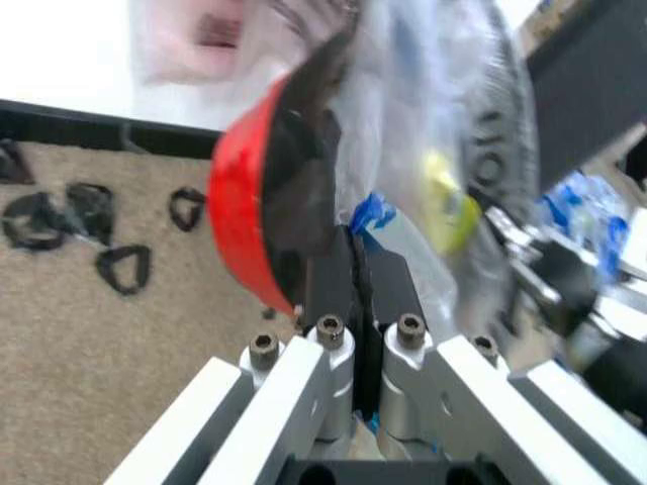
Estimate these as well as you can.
Question: point (80, 241) further from lens than point (624, 95)
A. No
B. Yes
Answer: A.

Question: Tell me the distance from the camera to point (573, 206).
A. 38 inches
B. 18 inches
Answer: A.

Question: depth of point (115, 215)
A. 78 inches
B. 29 inches
C. 18 inches
D. 48 inches
Answer: C.

Question: What distance separates point (80, 241) from point (540, 85)?
A. 33 inches
B. 47 inches
Answer: A.

Question: What's nearer the camera in this picture, point (94, 454) or point (540, 85)?
A. point (94, 454)
B. point (540, 85)
Answer: A.

Question: Give me the range from the camera to point (100, 348).
A. 16 inches
B. 25 inches
Answer: A.

Question: Measure the straight-line distance from point (100, 348) to point (94, 454).
A. 2 inches
B. 4 inches
Answer: B.

